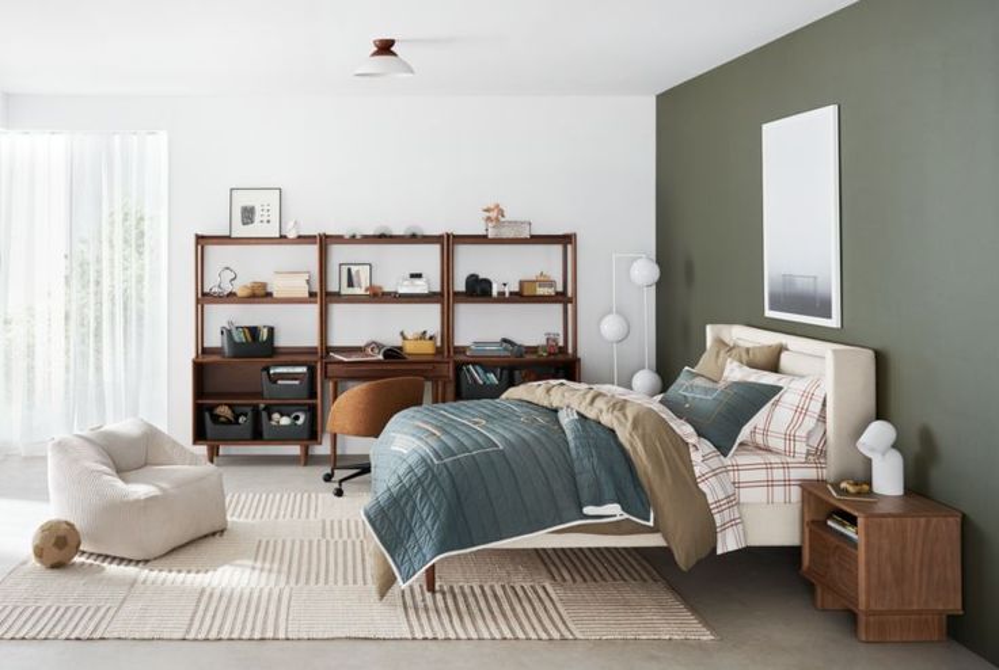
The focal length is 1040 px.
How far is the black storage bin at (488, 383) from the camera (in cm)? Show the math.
Edge pixels: (456, 380), (513, 380)
Physical size: about 39.9 cm
Apparent size = 513 - 456 = 57 px
Distance = focal length * physical size / apparent size = 1040 * 39.9 / 57 = 728.0 cm
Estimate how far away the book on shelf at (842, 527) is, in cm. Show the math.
Edge pixels: (826, 517), (858, 536)
Physical size: about 14.7 cm
Apparent size = sqrt((858 - 826)^2 + (536 - 517)^2) = 37 px
Distance = focal length * physical size / apparent size = 1040 * 14.7 / 37 = 413.2 cm
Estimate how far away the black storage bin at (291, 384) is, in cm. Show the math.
Edge pixels: (261, 382), (315, 382)
Physical size: about 37.0 cm
Apparent size = 315 - 261 = 54 px
Distance = focal length * physical size / apparent size = 1040 * 37.0 / 54 = 712.6 cm
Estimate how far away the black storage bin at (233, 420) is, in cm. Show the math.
Edge pixels: (203, 422), (256, 422)
Physical size: about 36.8 cm
Apparent size = 256 - 203 = 53 px
Distance = focal length * physical size / apparent size = 1040 * 36.8 / 53 = 722.1 cm
